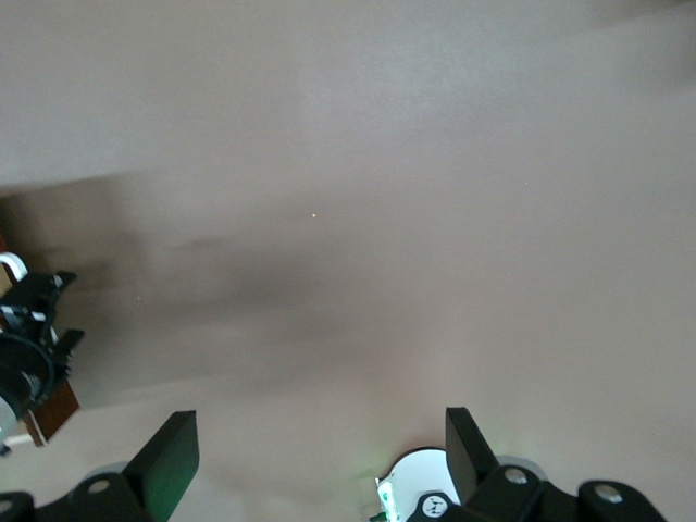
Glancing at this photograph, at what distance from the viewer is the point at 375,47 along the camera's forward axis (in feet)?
1.822

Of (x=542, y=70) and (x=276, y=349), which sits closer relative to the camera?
(x=542, y=70)

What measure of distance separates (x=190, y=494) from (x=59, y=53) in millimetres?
766

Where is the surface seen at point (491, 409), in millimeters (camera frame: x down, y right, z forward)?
(252, 241, 719)

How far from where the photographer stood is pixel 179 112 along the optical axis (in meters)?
0.587

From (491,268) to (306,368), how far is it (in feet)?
1.116

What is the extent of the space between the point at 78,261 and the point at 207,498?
49.8cm

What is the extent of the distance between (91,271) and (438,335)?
0.563 m

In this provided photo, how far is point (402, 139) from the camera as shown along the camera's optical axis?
59.0 centimetres

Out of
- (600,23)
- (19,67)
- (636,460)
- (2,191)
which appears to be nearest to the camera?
(600,23)

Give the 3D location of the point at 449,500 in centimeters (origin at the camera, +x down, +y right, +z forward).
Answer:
(37.8, 15.7, 66.2)

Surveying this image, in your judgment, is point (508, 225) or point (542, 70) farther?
point (508, 225)

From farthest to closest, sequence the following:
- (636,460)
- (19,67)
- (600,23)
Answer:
1. (636,460)
2. (19,67)
3. (600,23)

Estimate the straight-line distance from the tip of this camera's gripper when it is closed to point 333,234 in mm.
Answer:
481

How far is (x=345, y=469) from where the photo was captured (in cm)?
76.7

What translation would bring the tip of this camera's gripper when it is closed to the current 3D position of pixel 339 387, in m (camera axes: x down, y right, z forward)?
(0.152, -0.008, 0.550)

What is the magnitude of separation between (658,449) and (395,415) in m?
0.469

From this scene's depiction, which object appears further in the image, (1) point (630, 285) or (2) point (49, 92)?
(1) point (630, 285)

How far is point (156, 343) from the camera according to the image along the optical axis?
0.698 meters

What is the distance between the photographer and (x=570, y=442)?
0.736m

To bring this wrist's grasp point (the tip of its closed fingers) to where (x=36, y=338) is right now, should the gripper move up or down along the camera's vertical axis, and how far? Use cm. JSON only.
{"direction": "down", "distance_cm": 2.7}

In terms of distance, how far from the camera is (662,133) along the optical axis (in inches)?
22.74

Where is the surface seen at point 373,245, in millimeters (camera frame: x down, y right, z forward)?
(-26, 34, 638)

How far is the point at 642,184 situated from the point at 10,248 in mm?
959

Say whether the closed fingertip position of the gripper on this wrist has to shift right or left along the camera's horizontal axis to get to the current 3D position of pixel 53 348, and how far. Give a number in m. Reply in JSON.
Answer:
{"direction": "left", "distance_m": 0.345}

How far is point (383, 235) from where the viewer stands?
632mm

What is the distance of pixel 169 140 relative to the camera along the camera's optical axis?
1.964 feet
